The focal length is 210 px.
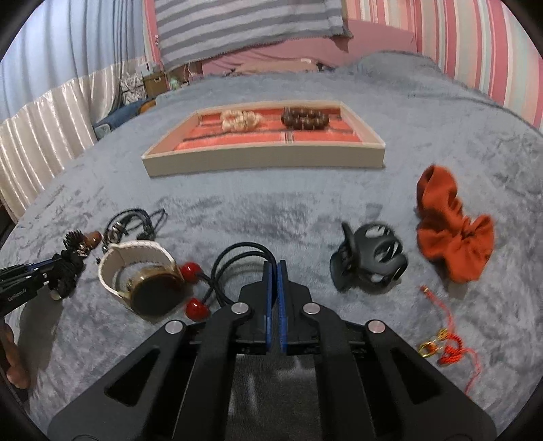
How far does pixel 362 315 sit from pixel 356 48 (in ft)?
6.386

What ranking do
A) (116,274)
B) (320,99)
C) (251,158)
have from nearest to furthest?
(116,274), (251,158), (320,99)

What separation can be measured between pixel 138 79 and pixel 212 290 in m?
2.277

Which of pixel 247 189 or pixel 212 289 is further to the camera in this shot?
pixel 247 189

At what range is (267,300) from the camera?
0.284 ft

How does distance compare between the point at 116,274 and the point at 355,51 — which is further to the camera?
the point at 355,51

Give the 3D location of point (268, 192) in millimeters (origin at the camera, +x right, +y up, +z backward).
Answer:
(-4, 25, -217)

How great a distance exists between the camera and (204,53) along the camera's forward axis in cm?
139.6

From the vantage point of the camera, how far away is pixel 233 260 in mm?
155

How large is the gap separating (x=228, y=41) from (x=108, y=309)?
6.548 ft

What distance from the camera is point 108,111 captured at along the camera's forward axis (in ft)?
4.491

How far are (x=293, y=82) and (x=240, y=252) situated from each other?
92.8cm

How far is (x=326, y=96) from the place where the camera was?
57.6cm

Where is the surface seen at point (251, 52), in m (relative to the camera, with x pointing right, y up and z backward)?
(-0.180, 1.410, -1.396)

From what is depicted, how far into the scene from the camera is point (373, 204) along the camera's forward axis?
19.4 centimetres

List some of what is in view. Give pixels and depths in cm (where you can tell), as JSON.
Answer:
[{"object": "pale bead bracelet", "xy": [241, 120]}, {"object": "rust scrunchie", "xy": [455, 237]}, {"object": "dark wooden bead bracelet", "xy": [305, 120]}, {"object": "red-and-gold cord charm", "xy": [441, 343]}, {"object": "cream-strapped watch", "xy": [143, 275], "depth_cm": 10.9}, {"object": "black elastic hair tie", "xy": [238, 258]}]

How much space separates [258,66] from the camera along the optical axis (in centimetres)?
134.6

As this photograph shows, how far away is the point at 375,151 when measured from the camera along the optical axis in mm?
226
